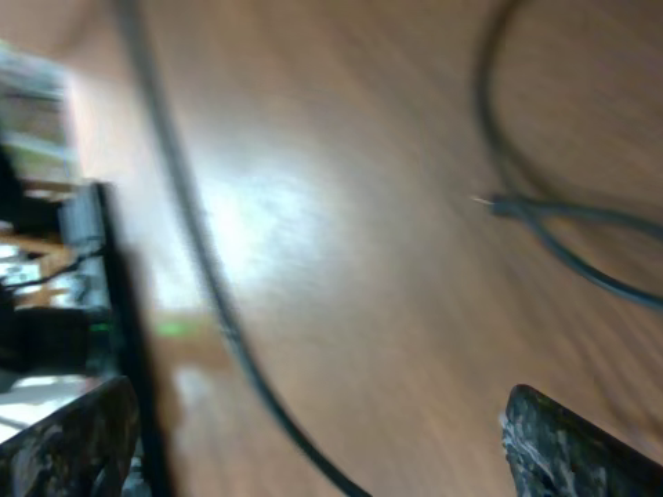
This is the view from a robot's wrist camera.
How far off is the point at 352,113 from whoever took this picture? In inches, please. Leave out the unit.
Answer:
12.5
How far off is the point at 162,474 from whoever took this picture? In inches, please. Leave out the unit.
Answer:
14.8
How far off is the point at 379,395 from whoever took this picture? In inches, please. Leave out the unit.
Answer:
10.5
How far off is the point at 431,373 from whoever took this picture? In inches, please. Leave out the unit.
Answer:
9.9
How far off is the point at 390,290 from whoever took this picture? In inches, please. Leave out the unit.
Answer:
10.8
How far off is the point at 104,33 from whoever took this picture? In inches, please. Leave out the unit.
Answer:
24.6
